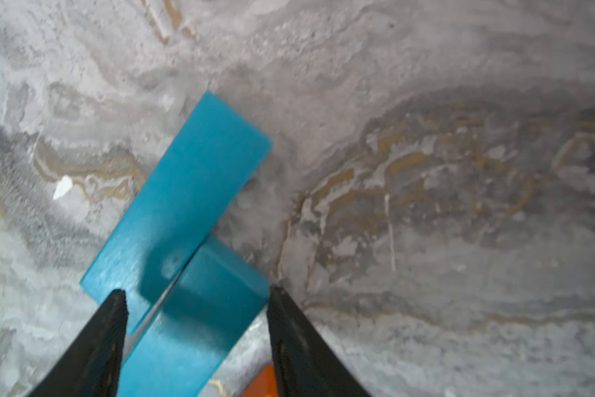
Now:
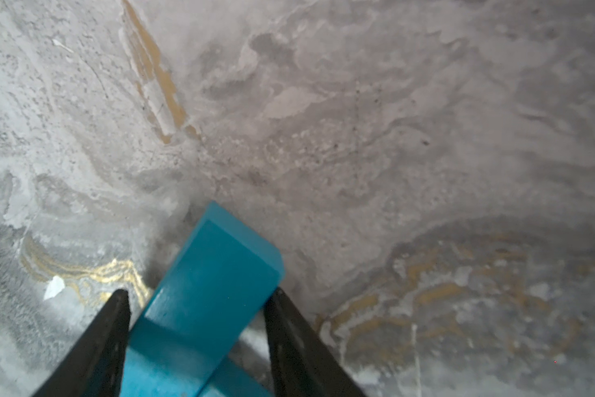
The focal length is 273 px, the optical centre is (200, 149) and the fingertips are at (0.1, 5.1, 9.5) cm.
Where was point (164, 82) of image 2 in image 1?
out of view
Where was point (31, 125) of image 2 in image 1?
[47, 38]
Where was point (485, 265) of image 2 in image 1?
[448, 132]
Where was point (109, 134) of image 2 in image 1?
[114, 41]
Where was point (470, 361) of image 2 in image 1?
[438, 225]
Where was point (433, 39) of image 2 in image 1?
out of view
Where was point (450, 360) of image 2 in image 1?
[420, 226]
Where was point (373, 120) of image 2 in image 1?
[345, 9]
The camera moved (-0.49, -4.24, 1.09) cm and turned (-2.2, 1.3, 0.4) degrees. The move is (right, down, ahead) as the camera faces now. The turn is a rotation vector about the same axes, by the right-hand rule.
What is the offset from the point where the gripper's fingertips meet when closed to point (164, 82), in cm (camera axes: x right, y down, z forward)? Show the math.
Same point in image 1: out of view, so can't triangulate
Depth by eye ≈ 9.8 cm
Right of the camera = (x - centre x) × depth / focal length = (164 - 200) × 9.8 / 273 = -1.3 cm
Down from the camera = (y - centre y) × depth / focal length = (82 - 149) × 9.8 / 273 = -2.4 cm
Offset = (right, down, depth) - fingertips = (-1.3, -2.4, 9.8) - (0.1, 5.1, 9.5) = (-1.4, -7.5, 0.3) cm
Between the fingers? no
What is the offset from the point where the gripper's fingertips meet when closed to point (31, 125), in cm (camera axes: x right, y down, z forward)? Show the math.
Same point in image 1: (47, 38)
Lens distortion: small
Corrected for the turn = (47, 38) rotated by (2.2, -1.3, -0.4) degrees = (35, 25)
Shift in y = 25 - 125 = -100 px
Pixels from centre = 25 - 149 = -124 px
Depth = (focal length × move down - pixels from centre × move ahead) / shift = (273 × (-4.24) - (-124) × 1.09) / (-100) = (-1157.52 - (-135.16)) / (-100) = -1022.36 / (-100) = 10.2 cm
Right of the camera = (x - centre x) × depth / focal length = (31 - 200) × 10.2 / 273 = -6.3 cm
Down from the camera = (y - centre y) × depth / focal length = (125 - 149) × 10.2 / 273 = -0.9 cm
Offset = (right, down, depth) - fingertips = (-6.3, -0.9, 10.2) - (0.1, 5.1, 9.5) = (-6.4, -6.0, 0.7) cm
Between the fingers? no
